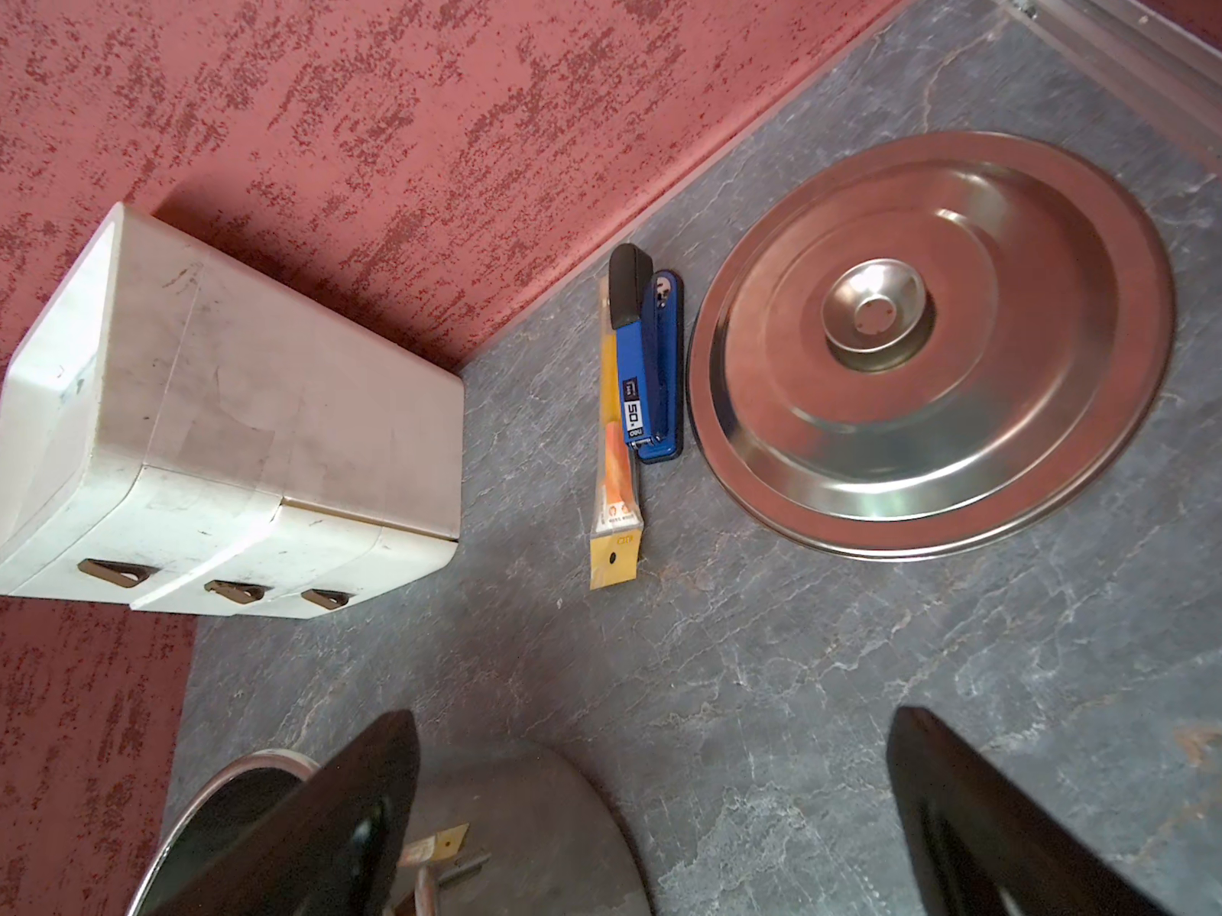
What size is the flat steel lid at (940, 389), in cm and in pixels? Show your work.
Actual span ≈ 25.4 cm
Opposite edges: (890, 142), (973, 546)
Span in pixels = √((973 - 890)² + (546 - 142)²) = 412 px
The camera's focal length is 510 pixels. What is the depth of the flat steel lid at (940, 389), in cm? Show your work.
Depth = focal length · actual span / span in pixels = 510 · 25.4 / 412 = 31.4 cm
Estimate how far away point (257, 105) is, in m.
0.36
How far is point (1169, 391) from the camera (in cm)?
23.8
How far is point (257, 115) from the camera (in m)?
0.37
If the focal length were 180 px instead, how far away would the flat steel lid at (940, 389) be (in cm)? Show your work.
Depth = focal length · actual span / span in pixels = 180 · 25.4 / 412 = 11.1 cm
